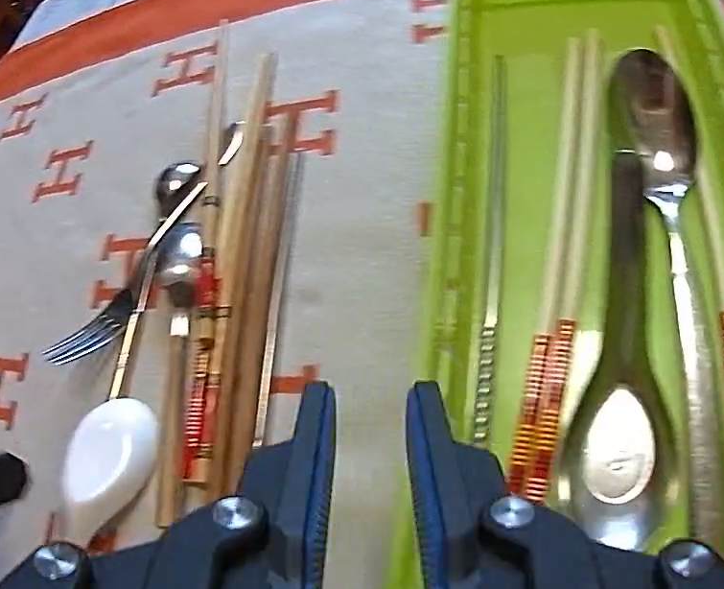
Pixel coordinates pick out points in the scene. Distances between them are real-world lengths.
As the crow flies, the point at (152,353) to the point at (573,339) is 182 millimeters.
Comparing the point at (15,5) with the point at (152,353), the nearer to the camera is the point at (152,353).
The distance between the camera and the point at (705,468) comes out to 163 millimeters.
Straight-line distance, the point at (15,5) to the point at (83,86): 367 millimeters.
